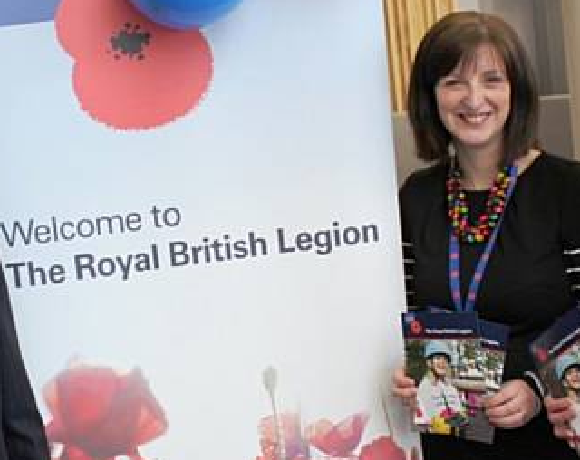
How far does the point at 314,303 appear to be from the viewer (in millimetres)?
2301

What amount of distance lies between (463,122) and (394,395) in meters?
0.59

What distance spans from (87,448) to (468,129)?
1012 mm

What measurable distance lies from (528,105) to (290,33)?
1.62 ft

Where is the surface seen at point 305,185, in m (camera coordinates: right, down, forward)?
(0.03, -0.09, 2.28)

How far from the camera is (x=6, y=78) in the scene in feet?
7.27

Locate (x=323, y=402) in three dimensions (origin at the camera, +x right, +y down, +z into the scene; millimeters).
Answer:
(71, 365, 2312)

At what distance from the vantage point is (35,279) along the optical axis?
2234mm

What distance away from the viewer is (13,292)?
2238 millimetres

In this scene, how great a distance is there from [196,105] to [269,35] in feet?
0.67

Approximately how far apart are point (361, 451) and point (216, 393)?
0.33 metres

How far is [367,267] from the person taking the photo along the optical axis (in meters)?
2.29

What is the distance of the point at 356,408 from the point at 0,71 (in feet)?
3.28

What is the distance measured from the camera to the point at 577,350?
195 centimetres

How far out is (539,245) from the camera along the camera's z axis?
2.15m

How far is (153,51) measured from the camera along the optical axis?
7.34 ft

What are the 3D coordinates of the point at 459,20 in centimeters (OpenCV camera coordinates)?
(33, -41, 220)

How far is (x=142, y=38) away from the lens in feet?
7.34
